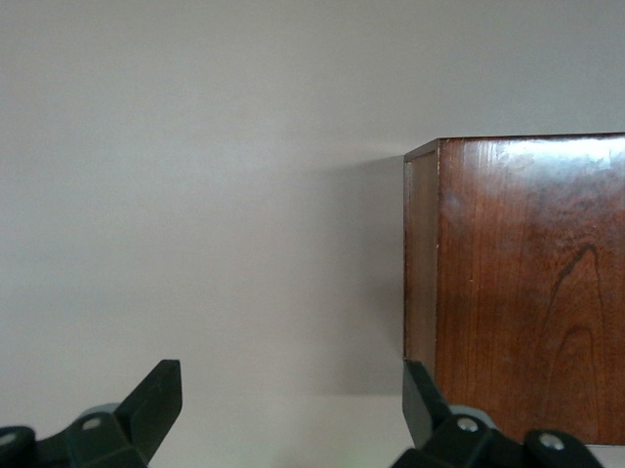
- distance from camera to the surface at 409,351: 0.578 metres
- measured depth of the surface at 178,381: 0.151 metres
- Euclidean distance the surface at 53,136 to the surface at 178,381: 0.655 metres
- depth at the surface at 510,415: 0.424 metres
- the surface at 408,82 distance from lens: 0.582 metres
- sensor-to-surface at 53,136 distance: 0.629 metres
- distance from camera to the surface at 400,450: 0.664 metres
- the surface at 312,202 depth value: 0.616 metres
